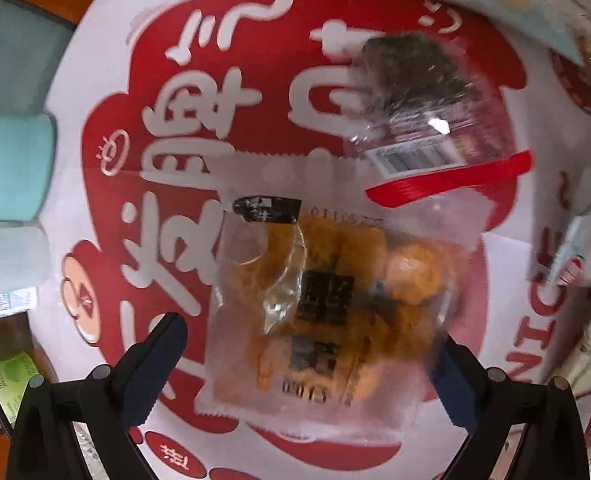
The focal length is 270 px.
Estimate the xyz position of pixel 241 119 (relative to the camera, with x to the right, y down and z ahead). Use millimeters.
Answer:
(-28, -62, 128)

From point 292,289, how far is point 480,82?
0.454 feet

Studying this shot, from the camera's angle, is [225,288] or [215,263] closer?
[225,288]

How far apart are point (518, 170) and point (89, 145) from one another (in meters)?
0.280

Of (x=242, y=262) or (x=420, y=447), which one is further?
(x=420, y=447)

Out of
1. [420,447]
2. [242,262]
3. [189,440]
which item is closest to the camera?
[242,262]

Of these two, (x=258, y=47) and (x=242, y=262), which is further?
(x=258, y=47)

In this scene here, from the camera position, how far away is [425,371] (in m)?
0.083

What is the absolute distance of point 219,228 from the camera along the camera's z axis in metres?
0.134

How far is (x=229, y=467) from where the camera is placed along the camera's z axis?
0.487ft

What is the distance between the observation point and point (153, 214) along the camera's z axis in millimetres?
143

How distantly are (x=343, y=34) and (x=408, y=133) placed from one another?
0.234ft

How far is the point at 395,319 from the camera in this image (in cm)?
8.1

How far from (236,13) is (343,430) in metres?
0.232

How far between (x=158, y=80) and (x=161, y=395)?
0.218 metres

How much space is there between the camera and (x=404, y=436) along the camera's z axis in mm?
118

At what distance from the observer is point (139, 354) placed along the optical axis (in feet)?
0.243

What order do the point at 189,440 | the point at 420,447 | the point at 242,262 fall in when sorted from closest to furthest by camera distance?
the point at 242,262
the point at 420,447
the point at 189,440

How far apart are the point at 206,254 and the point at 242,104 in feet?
0.264

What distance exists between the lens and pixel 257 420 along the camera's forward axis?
100 mm

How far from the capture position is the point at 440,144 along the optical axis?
0.095 meters

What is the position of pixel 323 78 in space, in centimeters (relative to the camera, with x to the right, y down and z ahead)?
(1.4, -8.0, 11.7)

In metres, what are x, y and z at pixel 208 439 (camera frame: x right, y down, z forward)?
(-0.063, 0.144, 0.149)
